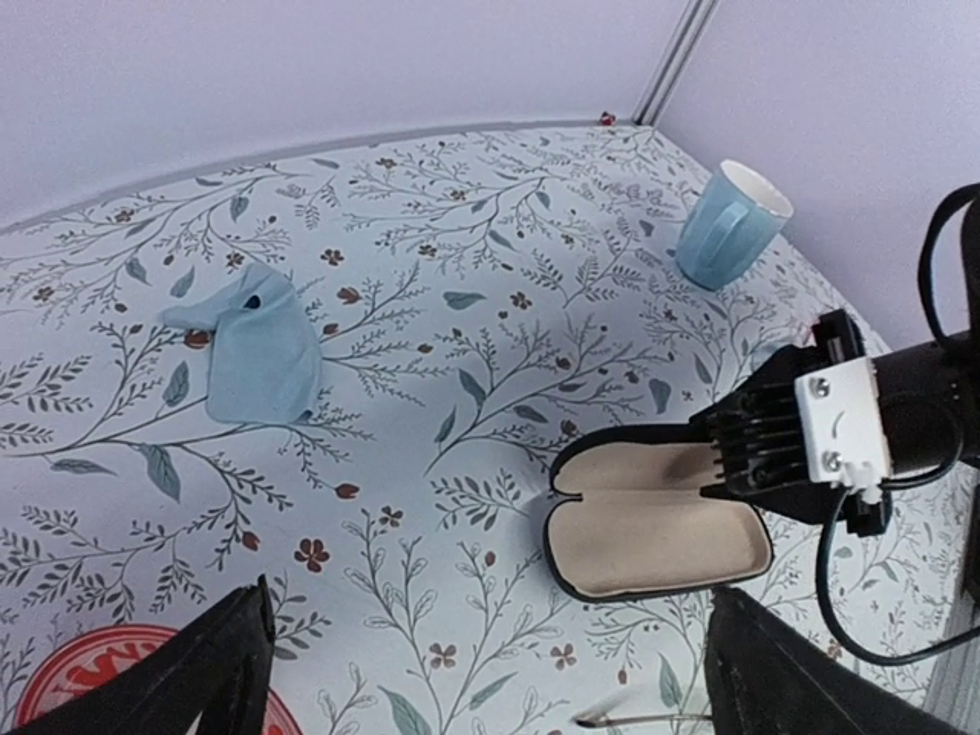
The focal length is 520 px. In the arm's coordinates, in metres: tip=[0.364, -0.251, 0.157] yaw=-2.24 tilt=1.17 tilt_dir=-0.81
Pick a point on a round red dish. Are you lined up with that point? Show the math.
Round red dish: at (86, 662)
Going straight down, the gripper lands at: (386, 681)
Gap right in the image ≈ -0.120 m
Gap up in the image ≈ -0.021 m, ignoring height (the point only appears above the landing spot because of the viewpoint)
Image right, in the arm's axes = (cos(yaw), sin(yaw)) = (cos(-2.24), sin(-2.24)) = (-0.620, -0.784)
Image up, in the arm's axes = (-sin(yaw), cos(yaw)) = (0.784, -0.620)
Move = gap right · image right + gap up · image up = -0.120 · (-0.620, -0.784) + (-0.021) · (0.784, -0.620) = (0.058, 0.107) m
New position = tip + move = (0.364, -0.251) + (0.058, 0.107) = (0.422, -0.144) m
Length of the move = √(0.058² + 0.107²) = 0.122 m
Lined up (within 0.02 m)? 0.122 ≥ 0.02, so no
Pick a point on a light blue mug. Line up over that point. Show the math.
Light blue mug: at (740, 213)
Going straight down, the gripper lands at: (386, 681)
Gap right in the image ≈ 0.238 m
Gap up in the image ≈ 0.326 m
Image right, in the arm's axes = (cos(yaw), sin(yaw)) = (cos(-2.24), sin(-2.24)) = (-0.620, -0.784)
Image up, in the arm's axes = (-sin(yaw), cos(yaw)) = (0.784, -0.620)
Move = gap right · image right + gap up · image up = 0.238 · (-0.620, -0.784) + 0.326 · (0.784, -0.620) = (0.108, -0.389) m
New position = tip + move = (0.364, -0.251) + (0.108, -0.389) = (0.472, -0.640) m
Length of the move = √(0.108² + (-0.389)²) = 0.404 m
Lined up already (within 0.02 m)? 0.404 ≥ 0.02, so no
